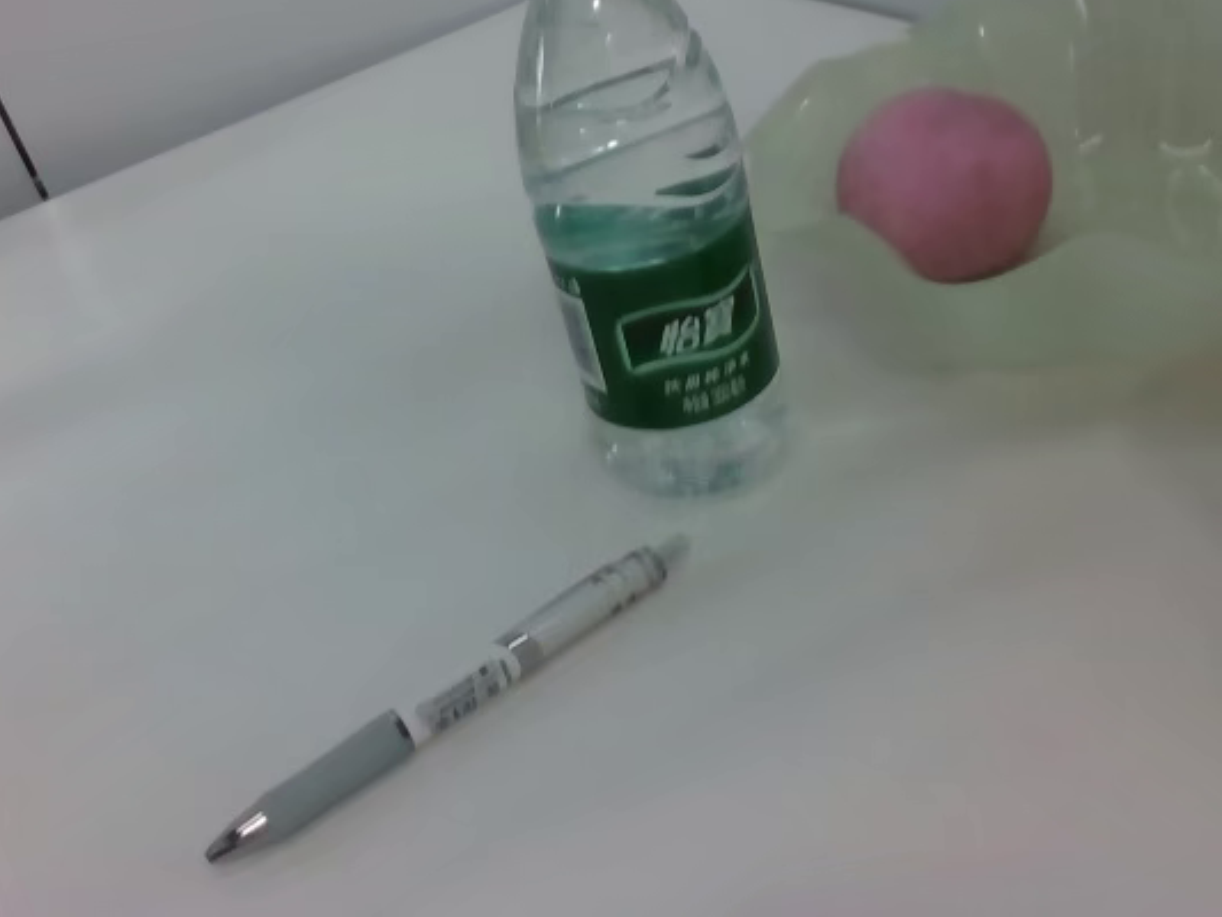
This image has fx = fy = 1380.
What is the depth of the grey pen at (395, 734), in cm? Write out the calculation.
Real size ≈ 15.4 cm
Opposite edges: (208, 860), (687, 541)
Size in the image = sqrt((687 - 208)^2 + (860 - 541)^2) = 576 px
Distance = focal length * real size / size in the image = 1380 * 15.4 / 576 = 36.9 cm
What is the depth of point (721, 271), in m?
0.374
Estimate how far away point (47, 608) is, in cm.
45.4
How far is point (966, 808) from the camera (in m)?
0.299
